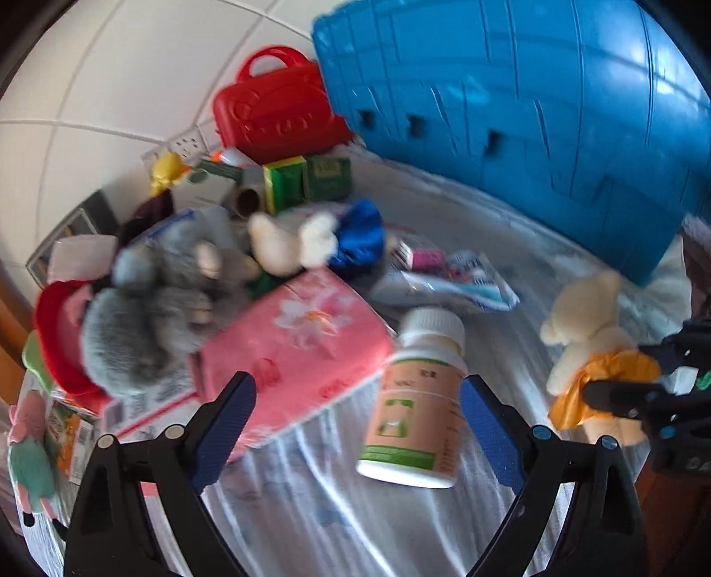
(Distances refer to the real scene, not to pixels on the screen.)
distance point (141, 345) and point (412, 164)

400 millimetres

Taking 800 millimetres as the threshold, is point (170, 100) beyond it from the camera? True or false?

false

How far is point (221, 452) to point (170, 100)?

745 millimetres

what depth is point (141, 345) at

134 millimetres

